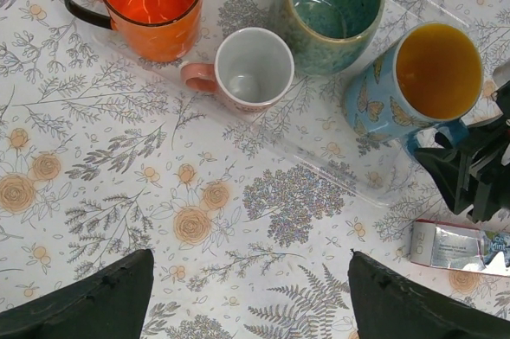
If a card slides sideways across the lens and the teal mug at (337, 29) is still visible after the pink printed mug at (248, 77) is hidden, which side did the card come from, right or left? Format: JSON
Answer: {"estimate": "left"}
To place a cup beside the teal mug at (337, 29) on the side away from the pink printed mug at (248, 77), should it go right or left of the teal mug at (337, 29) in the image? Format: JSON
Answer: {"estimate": "right"}
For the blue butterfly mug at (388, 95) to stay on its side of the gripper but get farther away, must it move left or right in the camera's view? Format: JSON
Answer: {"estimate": "right"}
